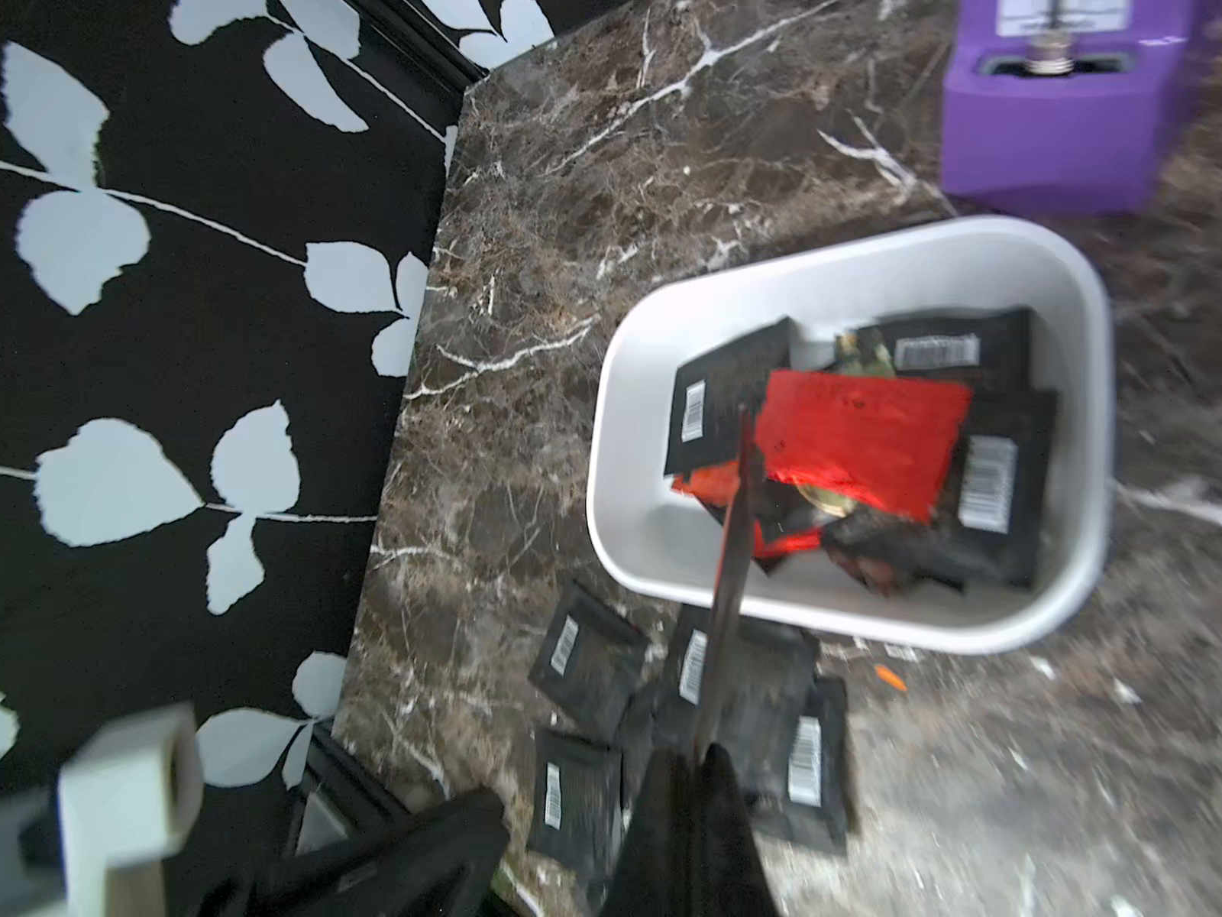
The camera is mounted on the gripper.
With fingers that open to 7.4 cm, is the red sachet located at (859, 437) narrow enough for the gripper to close around it? Format: JSON
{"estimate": true}

Moving the red sachet toward the black tea bag located at (589, 660): is that a move to the left or to the right in this view? Format: JSON
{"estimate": "left"}

Quick one: in the image, is the black tea bag located at (589, 660) down or up from the red sachet? Format: JSON
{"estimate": "down"}

Imagine the robot picked up the red sachet and placed it at the black tea bag located at (589, 660). Would it have moved the object closer to the camera or farther from the camera? Format: JSON
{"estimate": "farther"}

